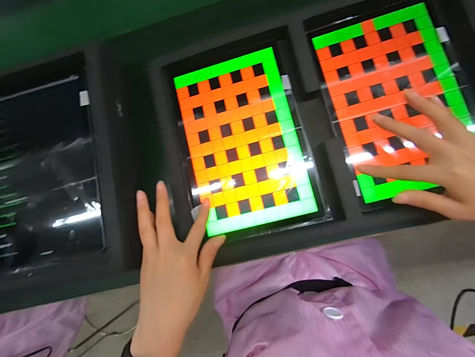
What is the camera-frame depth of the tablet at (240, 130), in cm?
30.5
